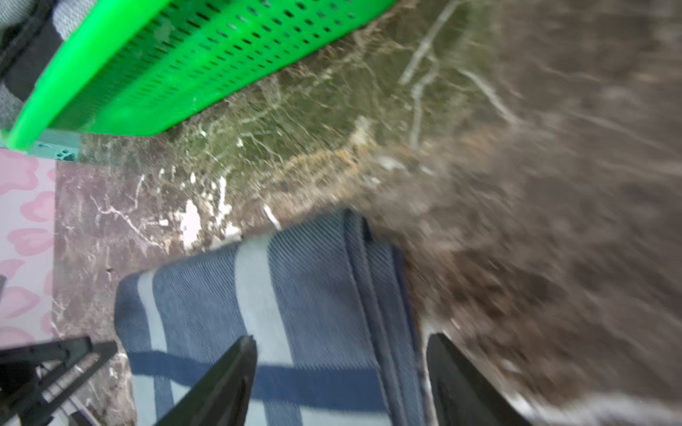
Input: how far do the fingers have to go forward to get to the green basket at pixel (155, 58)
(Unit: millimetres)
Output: 86
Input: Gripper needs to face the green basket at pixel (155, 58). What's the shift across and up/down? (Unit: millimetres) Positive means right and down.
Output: (-100, -101)
